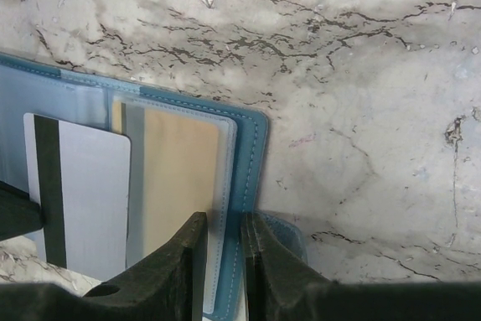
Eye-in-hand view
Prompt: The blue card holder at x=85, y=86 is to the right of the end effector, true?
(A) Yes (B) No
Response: (B) No

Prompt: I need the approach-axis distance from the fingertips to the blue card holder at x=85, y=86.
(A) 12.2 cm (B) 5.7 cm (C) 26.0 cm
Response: (B) 5.7 cm

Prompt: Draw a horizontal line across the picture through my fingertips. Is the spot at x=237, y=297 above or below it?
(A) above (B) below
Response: (B) below

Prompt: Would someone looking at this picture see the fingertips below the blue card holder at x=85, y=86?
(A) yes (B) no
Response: (A) yes

